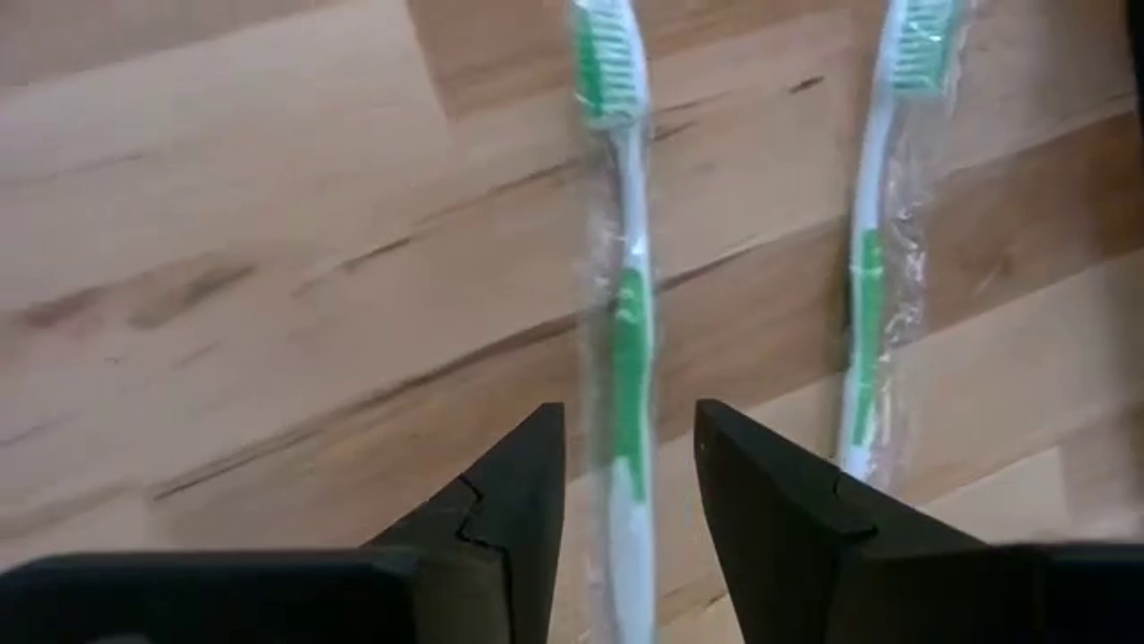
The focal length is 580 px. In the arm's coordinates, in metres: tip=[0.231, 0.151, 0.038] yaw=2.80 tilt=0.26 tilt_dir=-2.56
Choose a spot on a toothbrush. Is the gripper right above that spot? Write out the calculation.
Toothbrush: at (912, 72)
Where the gripper would land: (594, 364)
Offset right in the image ≈ 0.088 m
Offset up in the image ≈ 0.079 m
Image right, in the arm's axes = (cos(yaw), sin(yaw)) = (cos(2.80), sin(2.80)) = (-0.942, 0.335)
Image up, in the arm's axes = (-sin(yaw), cos(yaw)) = (-0.335, -0.942)
Move = offset right · image right + offset up · image up = 0.088 · (-0.942, 0.335) + 0.079 · (-0.335, -0.942) = (-0.109, -0.045) m
Target = tip + move = (0.231, 0.151) + (-0.109, -0.045) = (0.122, 0.106) m
Length of the move = √((-0.109)² + (-0.045)²) = 0.118 m
Lined up (within 0.02 m)? 0.118 ≥ 0.02, so no
